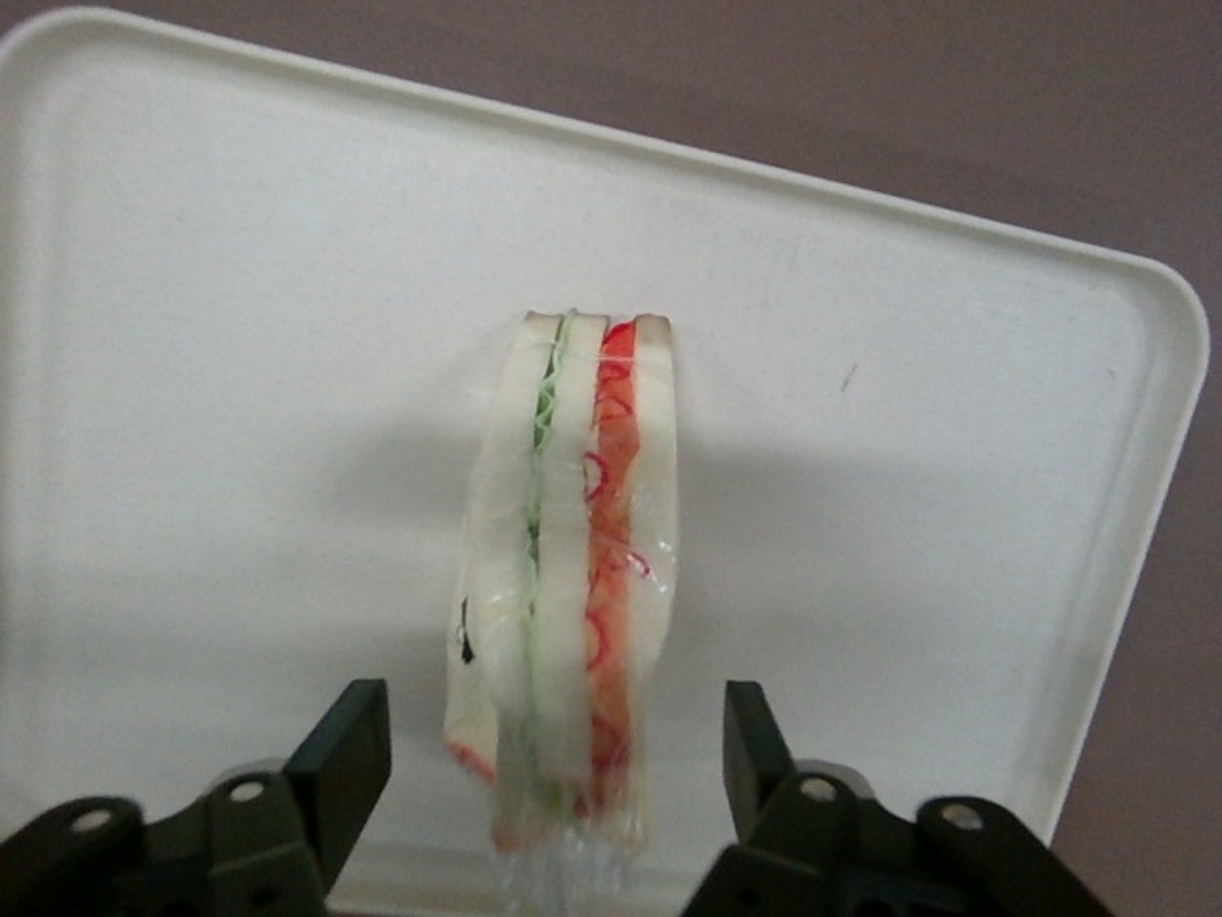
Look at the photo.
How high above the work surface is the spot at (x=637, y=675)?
It's 8.8 cm up.
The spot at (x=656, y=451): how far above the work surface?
It's 5.6 cm up.
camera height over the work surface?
The camera is at 23.7 cm.
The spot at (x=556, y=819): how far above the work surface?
Its height is 9.4 cm.
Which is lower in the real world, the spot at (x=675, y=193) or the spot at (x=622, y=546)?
It's the spot at (x=675, y=193).
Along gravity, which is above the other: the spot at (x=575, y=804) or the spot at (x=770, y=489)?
The spot at (x=575, y=804) is higher.
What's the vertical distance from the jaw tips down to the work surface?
I'd estimate 8.7 cm.
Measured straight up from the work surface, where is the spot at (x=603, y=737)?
It's 9.2 cm up.
